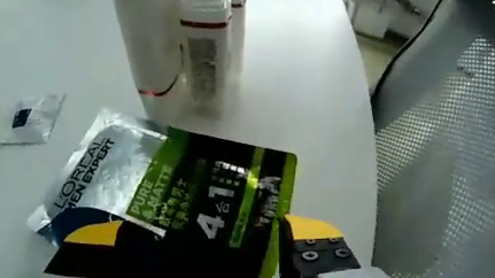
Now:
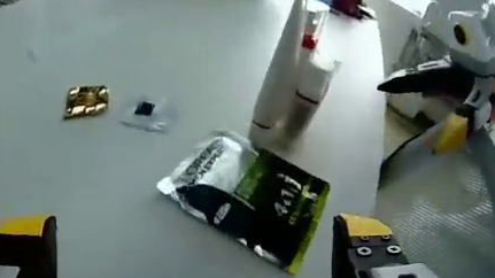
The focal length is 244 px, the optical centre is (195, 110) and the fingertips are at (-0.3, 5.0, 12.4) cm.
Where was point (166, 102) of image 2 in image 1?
[45, 102]
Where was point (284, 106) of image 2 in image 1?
[169, 50]
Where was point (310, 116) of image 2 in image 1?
[227, 53]
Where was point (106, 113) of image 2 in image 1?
out of view
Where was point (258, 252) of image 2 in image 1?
out of view
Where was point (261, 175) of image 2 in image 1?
[169, 171]
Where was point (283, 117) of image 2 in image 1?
[183, 70]
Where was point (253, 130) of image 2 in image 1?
[146, 102]
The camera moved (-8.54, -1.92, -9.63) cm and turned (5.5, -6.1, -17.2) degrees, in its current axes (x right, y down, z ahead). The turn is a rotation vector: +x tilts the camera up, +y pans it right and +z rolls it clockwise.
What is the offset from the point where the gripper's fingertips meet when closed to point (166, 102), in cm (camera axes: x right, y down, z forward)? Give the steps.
In image 1: (45, 102)
Lens distortion: too large to triangulate
Estimated depth ≈ 33.3 cm
Right of the camera = (x − centre x) × depth ÷ focal length = (166 − 195) × 33.3 ÷ 244 = -4.0 cm
Down from the camera = (y − centre y) × depth ÷ focal length = (102 − 110) × 33.3 ÷ 244 = -1.1 cm
Offset = (right, down, depth) − fingertips = (-4.0, -1.1, 33.3) − (-0.3, 5.0, 12.4) = (-3.7, -6.1, 20.9) cm
Between the fingers? no
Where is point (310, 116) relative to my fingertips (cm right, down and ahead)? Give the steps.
In image 1: (227, 53)
Lens distortion: too large to triangulate
Estimated depth ≈ 24.4 cm
Right of the camera ≈ 12.6 cm
Down from the camera ≈ 0.7 cm
Offset = (right, down, depth) − fingertips = (12.6, 0.7, 24.4) − (-0.3, 5.0, 12.4) = (12.9, -4.3, 12.0) cm
Between the fingers? no
